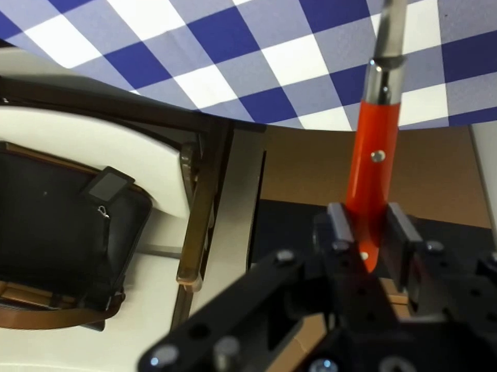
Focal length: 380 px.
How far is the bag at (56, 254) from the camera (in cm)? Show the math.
True size ≈ 35.2 cm
Endpoints: (56, 158), (56, 327)
Size in the image = 327 - 158 = 169 px
Distance from the camera = focal length * true size / size in the image = 380 * 35.2 / 169 = 79.1 cm
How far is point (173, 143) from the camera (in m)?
0.689
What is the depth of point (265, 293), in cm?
10.2
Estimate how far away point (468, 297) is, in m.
0.097
